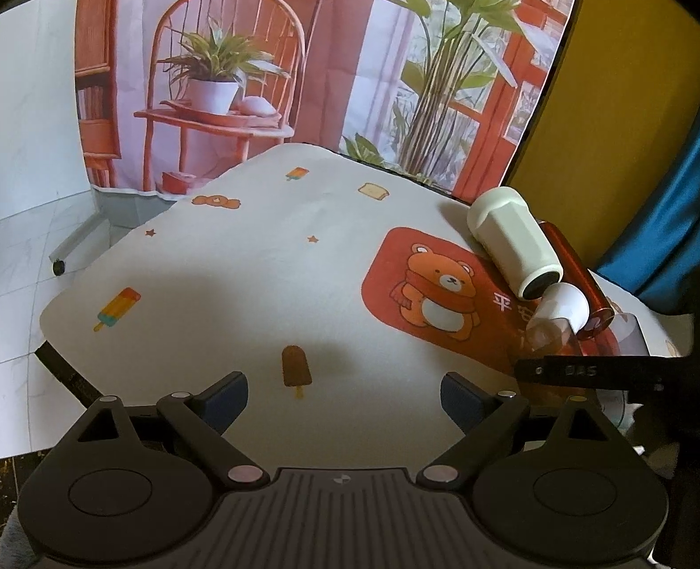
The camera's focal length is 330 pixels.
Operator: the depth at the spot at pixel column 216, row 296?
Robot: Approx. 0.272 m.
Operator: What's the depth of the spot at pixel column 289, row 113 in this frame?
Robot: Approx. 0.674 m.
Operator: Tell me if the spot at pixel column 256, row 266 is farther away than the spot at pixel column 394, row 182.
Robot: No.
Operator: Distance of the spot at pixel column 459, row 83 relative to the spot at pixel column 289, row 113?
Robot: Approx. 0.377 m.
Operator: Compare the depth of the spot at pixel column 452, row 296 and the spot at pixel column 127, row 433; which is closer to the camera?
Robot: The spot at pixel column 127, row 433.
